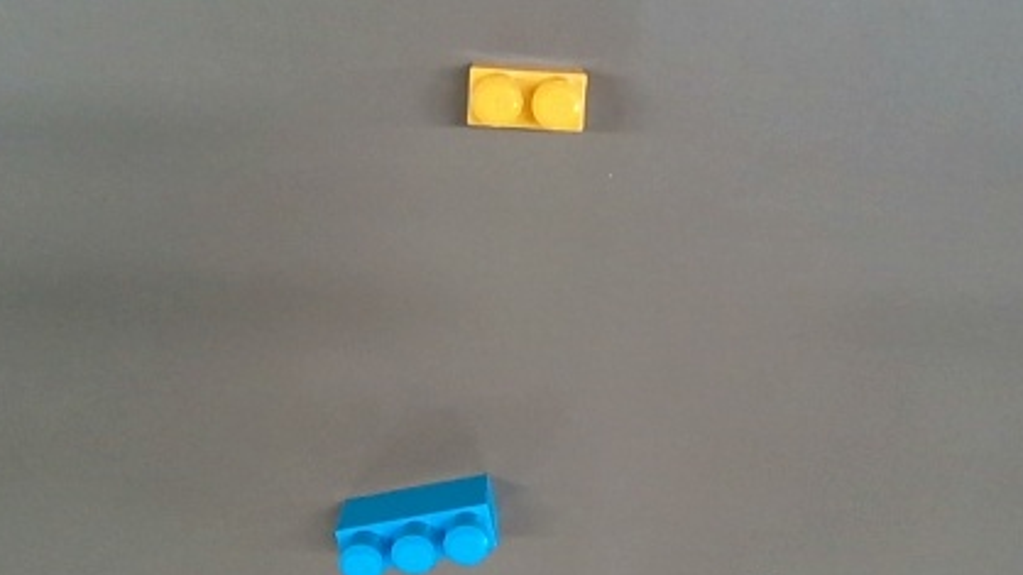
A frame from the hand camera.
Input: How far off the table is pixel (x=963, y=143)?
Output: 0.0 centimeters.
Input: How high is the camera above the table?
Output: 54.1 centimeters.
